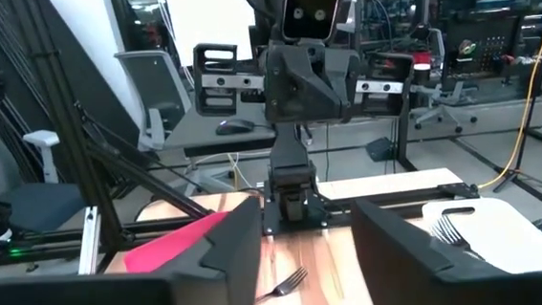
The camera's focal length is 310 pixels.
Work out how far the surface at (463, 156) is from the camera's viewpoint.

approximately 2.67 metres

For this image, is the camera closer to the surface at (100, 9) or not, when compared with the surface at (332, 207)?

no

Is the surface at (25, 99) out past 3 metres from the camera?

no

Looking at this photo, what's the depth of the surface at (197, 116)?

approximately 1.25 metres

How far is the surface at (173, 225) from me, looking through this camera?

approximately 0.66 metres

